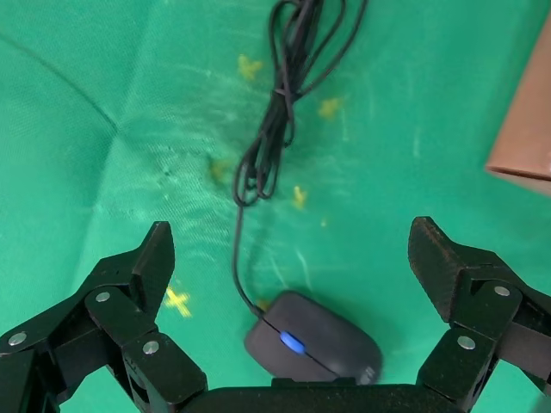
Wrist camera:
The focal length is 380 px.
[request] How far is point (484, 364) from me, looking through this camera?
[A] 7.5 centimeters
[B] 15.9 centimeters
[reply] [A]
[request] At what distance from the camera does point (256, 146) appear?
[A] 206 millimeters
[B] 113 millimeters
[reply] [A]
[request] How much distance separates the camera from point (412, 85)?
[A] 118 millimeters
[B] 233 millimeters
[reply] [B]
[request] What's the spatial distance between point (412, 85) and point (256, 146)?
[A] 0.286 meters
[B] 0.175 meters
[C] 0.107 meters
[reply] [C]
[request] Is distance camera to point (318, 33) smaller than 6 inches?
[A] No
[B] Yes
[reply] [A]
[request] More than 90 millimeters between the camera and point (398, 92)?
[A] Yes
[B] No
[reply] [A]
